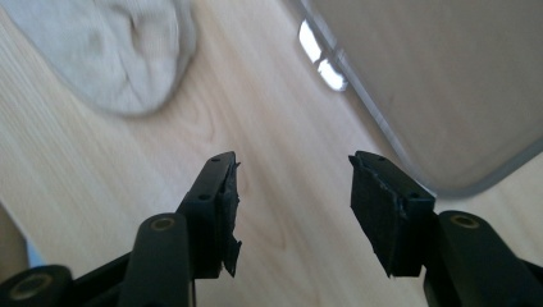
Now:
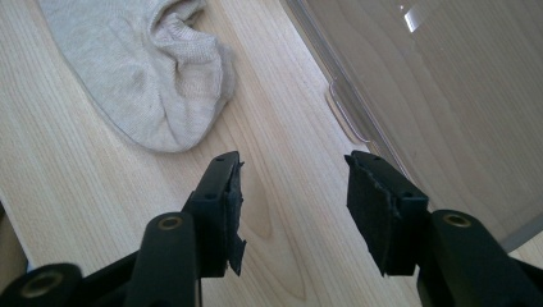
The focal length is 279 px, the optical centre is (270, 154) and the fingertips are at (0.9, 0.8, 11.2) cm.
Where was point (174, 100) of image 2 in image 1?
[134, 60]
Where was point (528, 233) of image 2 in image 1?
[509, 168]
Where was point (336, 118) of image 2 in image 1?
[305, 67]
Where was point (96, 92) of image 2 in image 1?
[55, 58]
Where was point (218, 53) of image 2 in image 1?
[173, 4]
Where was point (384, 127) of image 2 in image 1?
[358, 71]
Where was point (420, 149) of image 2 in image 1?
[397, 93]
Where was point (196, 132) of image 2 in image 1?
[161, 92]
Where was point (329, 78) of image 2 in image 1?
[296, 22]
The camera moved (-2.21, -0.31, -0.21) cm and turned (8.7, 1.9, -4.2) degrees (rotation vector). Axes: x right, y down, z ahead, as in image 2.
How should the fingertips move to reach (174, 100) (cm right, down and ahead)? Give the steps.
Match in image 1: (134, 60)
Lens distortion: small
Without the rotation = (134, 60) rotated by (-8.7, -1.9, 4.2) degrees = (134, 94)
Disparity in x = 134 − 174 = -40 px
Pixels from centre = 134 − 270 = -136 px
Depth = (focal length × move right − pixels from centre × move ahead) ÷ disparity = (279 × (-2.21) − (-136) × (-0.21)) ÷ (-40) = (-616.59 − 28.56) ÷ (-40) = -645.15 ÷ (-40) = 16.1 cm
Right of the camera = (x − centre x) × depth ÷ focal length = (174 − 270) × 16.1 ÷ 279 = -5.5 cm
Down from the camera = (y − centre y) × depth ÷ focal length = (100 − 154) × 16.1 ÷ 279 = -3.1 cm
From the fingertips = (right, down, depth) − fingertips = (-5.5, -3.1, 16.1) − (0.9, 0.8, 11.2) = (-6.4, -3.9, 4.9) cm
Between the fingers? no
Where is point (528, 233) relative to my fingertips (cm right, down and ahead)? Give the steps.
Match in image 1: (509, 168)
Lens distortion: small
Without the rotation = (509, 168) rotated by (-8.7, -1.9, 4.2) degrees = (496, 227)
Disparity in x = 496 − 528 = -32 px
Pixels from centre = 496 − 270 = 226 px
Depth = (focal length × move right − pixels from centre × move ahead) ÷ disparity = (279 × (-2.21) − 226 × (-0.21)) ÷ (-32) = (-616.59 − (-47.46)) ÷ (-32) = -569.13 ÷ (-32) = 17.8 cm
Right of the camera ≈ 16.6 cm
Down from the camera ≈ 5.1 cm
From the fingertips = (right, down, depth) − fingertips = (16.6, 5.1, 17.8) − (0.9, 0.8, 11.2) = (15.7, 4.3, 6.6) cm
Between the fingers? no
